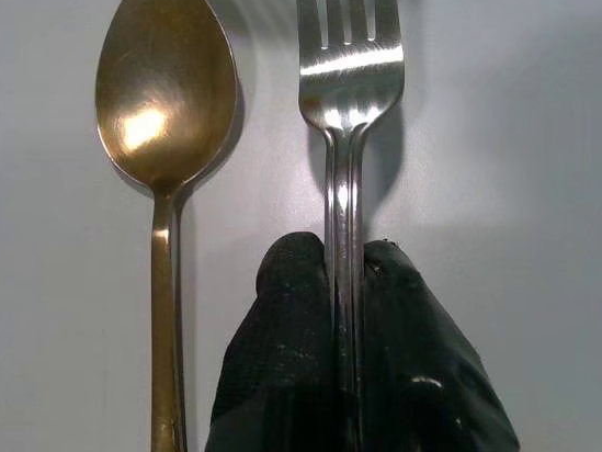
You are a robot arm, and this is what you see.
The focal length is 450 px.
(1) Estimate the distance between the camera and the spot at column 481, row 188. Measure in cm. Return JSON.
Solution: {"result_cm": 11.2}
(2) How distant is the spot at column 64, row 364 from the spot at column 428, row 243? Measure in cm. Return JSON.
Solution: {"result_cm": 10.4}
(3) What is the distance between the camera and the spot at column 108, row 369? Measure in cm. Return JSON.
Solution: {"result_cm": 12.0}
